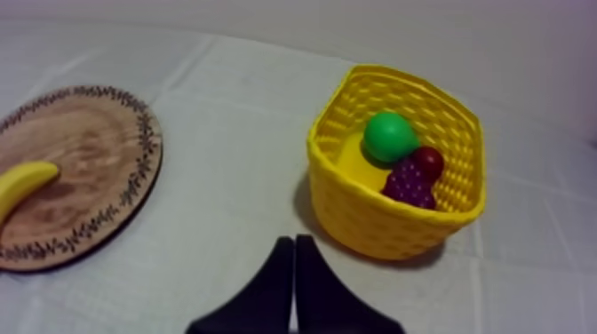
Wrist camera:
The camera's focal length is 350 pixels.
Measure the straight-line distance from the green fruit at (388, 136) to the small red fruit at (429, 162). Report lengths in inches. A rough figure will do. 2
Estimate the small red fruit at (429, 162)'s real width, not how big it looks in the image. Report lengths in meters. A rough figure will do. 0.04
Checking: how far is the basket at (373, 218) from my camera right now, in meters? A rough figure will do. 0.29
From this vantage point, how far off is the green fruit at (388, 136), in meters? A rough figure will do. 0.42
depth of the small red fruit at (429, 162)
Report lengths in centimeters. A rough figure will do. 40
